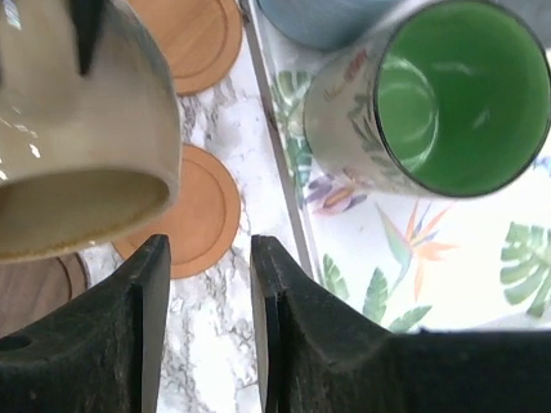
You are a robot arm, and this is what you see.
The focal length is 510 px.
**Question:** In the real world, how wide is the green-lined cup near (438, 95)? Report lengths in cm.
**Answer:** It's about 9.7 centimeters across.

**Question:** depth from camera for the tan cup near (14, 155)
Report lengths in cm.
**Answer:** The tan cup near (14, 155) sits about 12.9 centimeters away.

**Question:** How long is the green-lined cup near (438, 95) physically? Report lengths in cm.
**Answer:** Looks like 14.0 centimeters.

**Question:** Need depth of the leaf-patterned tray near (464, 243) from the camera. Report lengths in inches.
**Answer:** Approximately 14.8 inches.

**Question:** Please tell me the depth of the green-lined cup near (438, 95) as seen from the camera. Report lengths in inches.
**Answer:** Looks like 13.8 inches.

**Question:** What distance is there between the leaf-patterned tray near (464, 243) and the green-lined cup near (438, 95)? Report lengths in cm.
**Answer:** About 11.3 centimeters apart.

